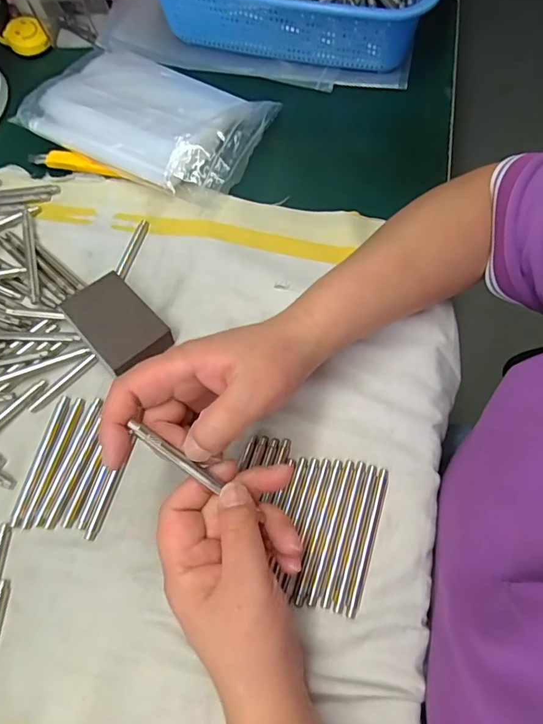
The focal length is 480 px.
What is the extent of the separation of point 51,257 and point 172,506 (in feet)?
0.873

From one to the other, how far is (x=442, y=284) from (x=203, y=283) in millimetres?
189

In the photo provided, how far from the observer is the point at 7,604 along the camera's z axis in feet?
1.098

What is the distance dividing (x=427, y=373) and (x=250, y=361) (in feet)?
0.515

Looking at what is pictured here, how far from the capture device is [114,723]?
305mm

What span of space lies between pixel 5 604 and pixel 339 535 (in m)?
0.220

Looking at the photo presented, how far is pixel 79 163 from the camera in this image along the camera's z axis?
456 millimetres

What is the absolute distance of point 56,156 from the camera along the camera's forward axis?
0.460 metres

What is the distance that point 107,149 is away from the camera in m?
0.437

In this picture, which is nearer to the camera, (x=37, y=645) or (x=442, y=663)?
(x=442, y=663)

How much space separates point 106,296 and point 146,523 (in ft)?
0.552

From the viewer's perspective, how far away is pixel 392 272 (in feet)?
1.025

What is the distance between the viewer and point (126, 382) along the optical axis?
0.264 m

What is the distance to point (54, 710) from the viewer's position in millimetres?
310

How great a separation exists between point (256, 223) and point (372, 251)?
0.135m

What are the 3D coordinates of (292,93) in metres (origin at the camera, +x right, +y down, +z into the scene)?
(0.022, -0.265, 0.465)

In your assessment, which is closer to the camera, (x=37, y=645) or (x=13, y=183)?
(x=37, y=645)

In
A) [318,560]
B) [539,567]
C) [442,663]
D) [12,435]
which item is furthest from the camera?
[12,435]

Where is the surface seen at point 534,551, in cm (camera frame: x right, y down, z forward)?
(13.7, 9.8, 24.0)

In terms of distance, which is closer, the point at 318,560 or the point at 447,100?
the point at 318,560

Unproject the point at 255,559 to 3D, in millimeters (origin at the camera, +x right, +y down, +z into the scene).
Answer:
(-7, 100, 250)

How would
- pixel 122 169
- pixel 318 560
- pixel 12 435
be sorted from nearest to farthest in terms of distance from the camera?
pixel 318 560, pixel 12 435, pixel 122 169

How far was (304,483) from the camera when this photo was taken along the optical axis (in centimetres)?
33.8
